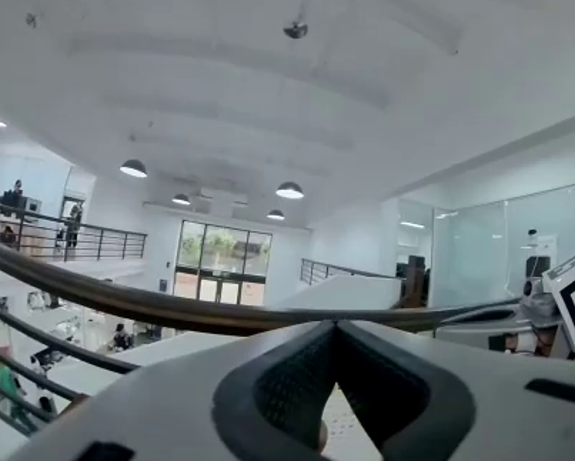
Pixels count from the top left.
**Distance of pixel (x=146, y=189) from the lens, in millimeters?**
about 6412 millimeters

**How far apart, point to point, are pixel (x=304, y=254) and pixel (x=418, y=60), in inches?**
about 235.0 inches

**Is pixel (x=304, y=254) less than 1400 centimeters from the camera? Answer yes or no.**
yes

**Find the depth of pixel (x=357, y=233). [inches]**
about 164.0 inches

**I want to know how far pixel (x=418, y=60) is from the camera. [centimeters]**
about 190.9 centimeters

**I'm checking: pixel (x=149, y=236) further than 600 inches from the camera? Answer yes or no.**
no

